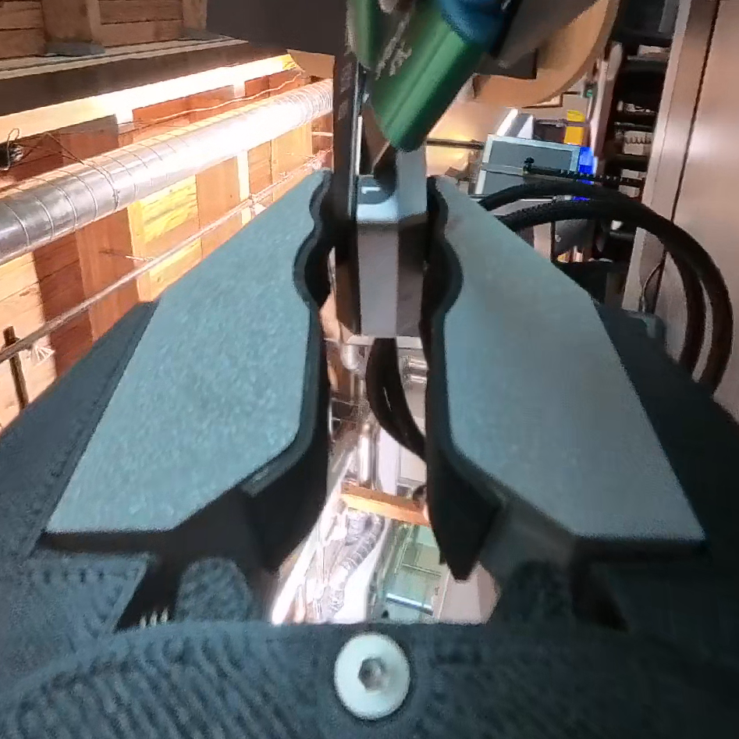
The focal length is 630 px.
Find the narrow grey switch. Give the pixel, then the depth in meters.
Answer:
[381, 271], 0.115 meters

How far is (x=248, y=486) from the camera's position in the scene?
0.073 meters

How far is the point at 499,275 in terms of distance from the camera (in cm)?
9.9

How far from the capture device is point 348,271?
4.66 inches

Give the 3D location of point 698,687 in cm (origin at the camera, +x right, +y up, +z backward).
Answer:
(2.6, -2.4, -5.5)

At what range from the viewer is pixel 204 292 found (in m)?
0.096

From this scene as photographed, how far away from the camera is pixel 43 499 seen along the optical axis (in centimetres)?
7.2

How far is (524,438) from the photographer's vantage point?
7.7cm

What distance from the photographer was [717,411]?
0.079 metres

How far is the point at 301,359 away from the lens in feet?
0.282
